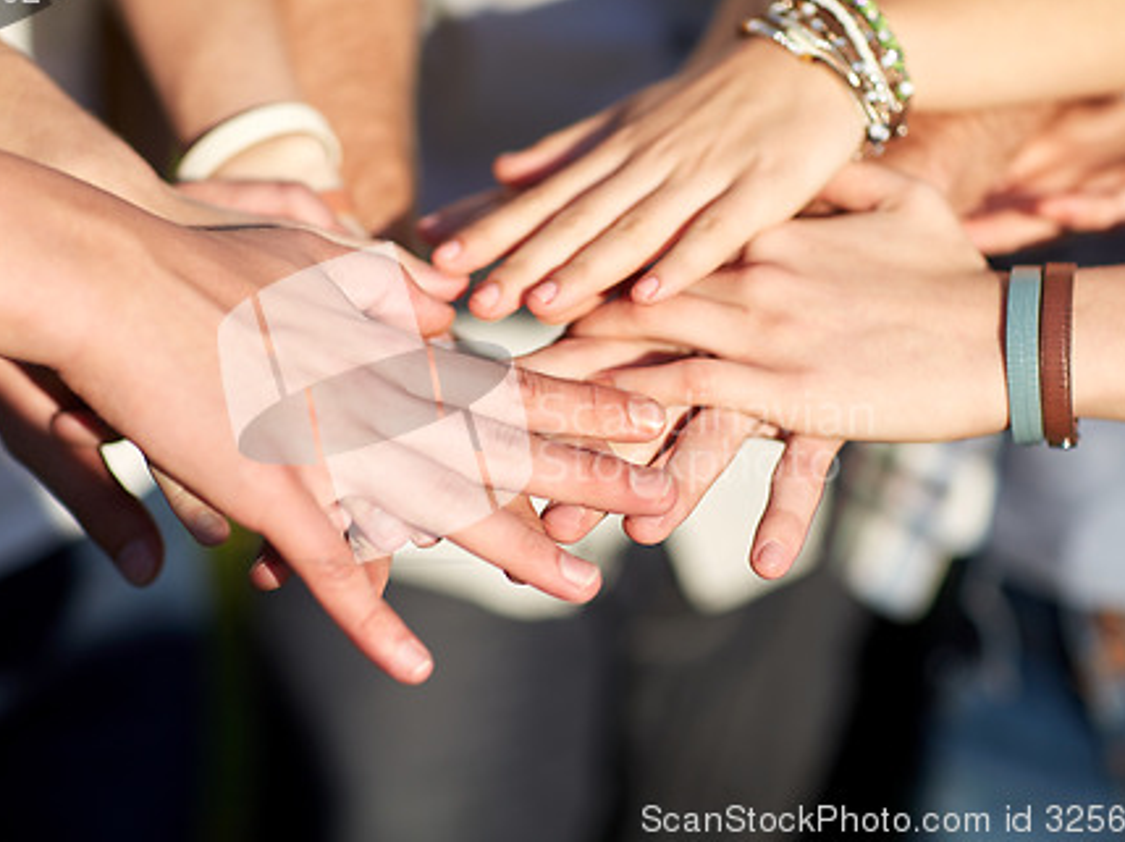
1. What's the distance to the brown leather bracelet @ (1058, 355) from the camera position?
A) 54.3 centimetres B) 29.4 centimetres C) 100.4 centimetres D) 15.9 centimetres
A) 54.3 centimetres
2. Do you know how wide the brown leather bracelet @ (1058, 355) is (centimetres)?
0.9 centimetres
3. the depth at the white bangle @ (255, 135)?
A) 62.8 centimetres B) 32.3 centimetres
A) 62.8 centimetres
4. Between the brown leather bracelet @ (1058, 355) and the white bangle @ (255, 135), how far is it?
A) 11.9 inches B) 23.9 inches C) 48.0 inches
A) 11.9 inches
